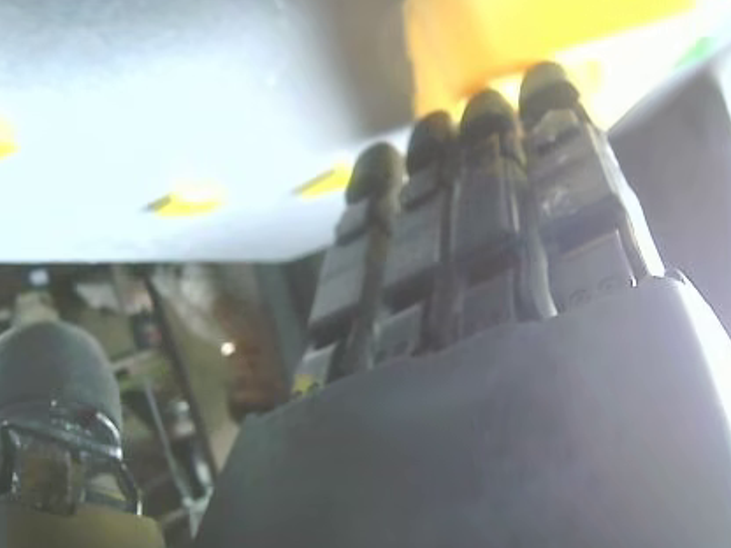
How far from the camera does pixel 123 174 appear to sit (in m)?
0.30

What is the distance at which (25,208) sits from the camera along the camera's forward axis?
0.973ft

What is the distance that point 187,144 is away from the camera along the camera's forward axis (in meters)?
0.29

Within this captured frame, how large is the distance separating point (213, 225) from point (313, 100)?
0.641ft

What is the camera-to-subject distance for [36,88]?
202mm

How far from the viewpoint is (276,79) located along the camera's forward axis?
261 mm

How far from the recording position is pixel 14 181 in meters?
0.27

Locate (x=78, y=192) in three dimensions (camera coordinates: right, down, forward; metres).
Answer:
(-0.146, -0.042, 0.303)

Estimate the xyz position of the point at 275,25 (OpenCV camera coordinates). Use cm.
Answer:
(-3.4, -9.3, 21.7)

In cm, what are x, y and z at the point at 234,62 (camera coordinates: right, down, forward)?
(-5.2, -8.5, 23.3)

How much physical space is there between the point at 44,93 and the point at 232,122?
9.4 centimetres

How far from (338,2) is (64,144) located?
0.424 ft

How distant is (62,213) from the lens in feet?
1.05

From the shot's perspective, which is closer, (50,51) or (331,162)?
(50,51)

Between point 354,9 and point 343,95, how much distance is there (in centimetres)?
8.0

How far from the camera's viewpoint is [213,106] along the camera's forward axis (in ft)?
0.87

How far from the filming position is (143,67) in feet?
0.70

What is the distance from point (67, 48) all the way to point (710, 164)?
655 mm

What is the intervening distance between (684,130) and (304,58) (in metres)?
0.56
